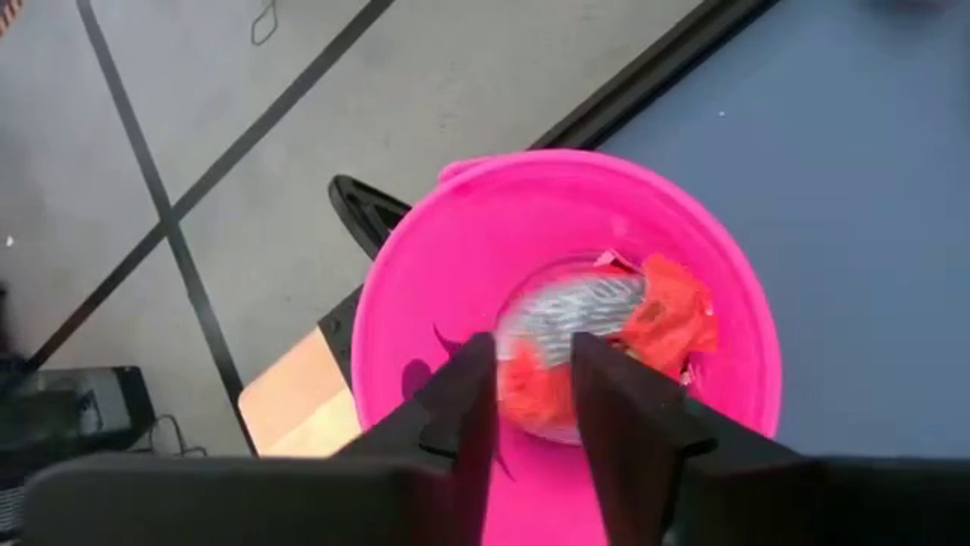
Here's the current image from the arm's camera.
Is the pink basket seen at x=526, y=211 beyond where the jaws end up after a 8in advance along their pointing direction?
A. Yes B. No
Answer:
B
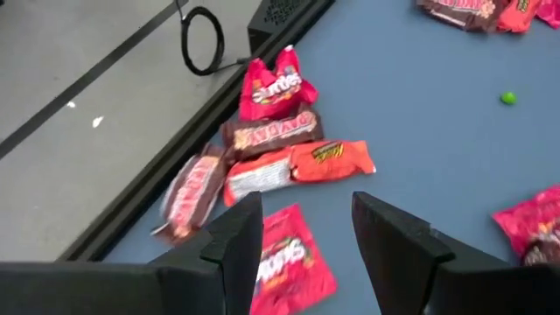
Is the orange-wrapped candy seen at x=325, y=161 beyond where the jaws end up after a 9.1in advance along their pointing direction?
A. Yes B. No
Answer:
B
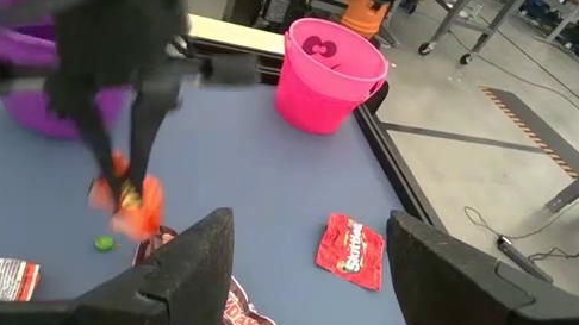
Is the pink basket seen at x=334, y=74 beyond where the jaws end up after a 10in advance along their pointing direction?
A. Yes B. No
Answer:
A
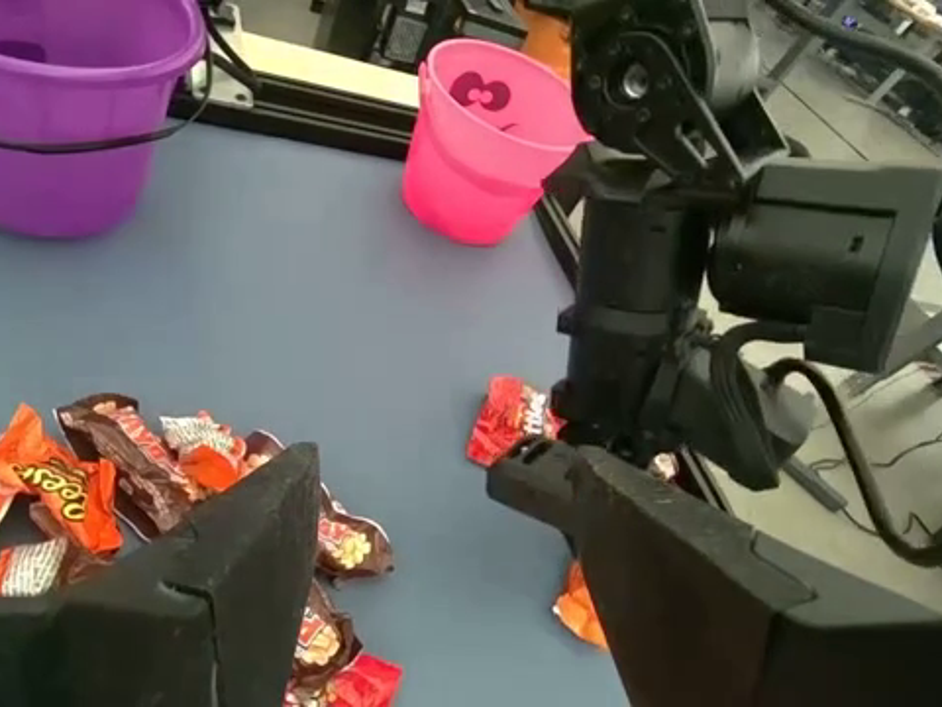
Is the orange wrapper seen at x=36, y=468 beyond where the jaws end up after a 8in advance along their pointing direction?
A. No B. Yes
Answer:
A
